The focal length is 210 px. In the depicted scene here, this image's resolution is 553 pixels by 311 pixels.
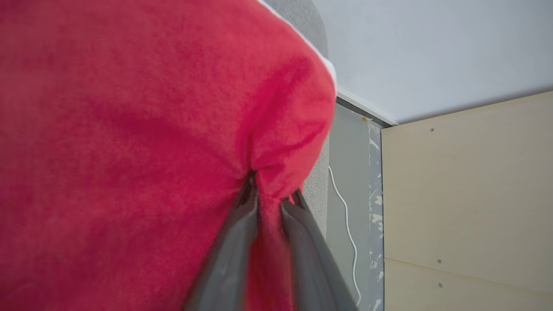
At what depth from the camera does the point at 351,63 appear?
0.559 m

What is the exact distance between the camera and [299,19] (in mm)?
267

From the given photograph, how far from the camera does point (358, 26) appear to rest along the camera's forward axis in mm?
452

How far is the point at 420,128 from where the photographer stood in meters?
0.717

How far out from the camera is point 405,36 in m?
0.454

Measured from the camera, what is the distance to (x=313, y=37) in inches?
11.19

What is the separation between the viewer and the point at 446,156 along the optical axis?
65.2 cm

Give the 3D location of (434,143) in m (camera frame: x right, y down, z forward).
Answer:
(0.521, -0.093, 0.685)

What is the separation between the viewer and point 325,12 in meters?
0.433

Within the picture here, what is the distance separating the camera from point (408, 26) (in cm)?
43.3
